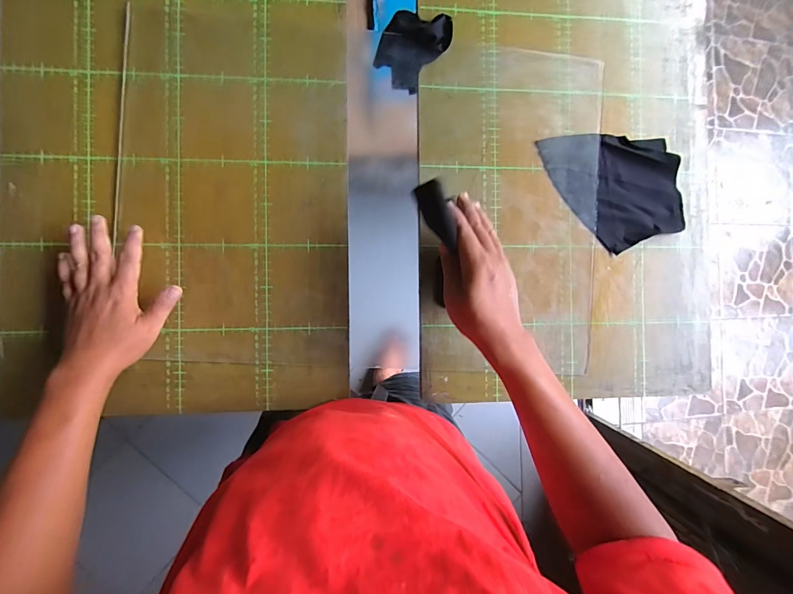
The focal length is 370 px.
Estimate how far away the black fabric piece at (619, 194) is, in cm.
49.3
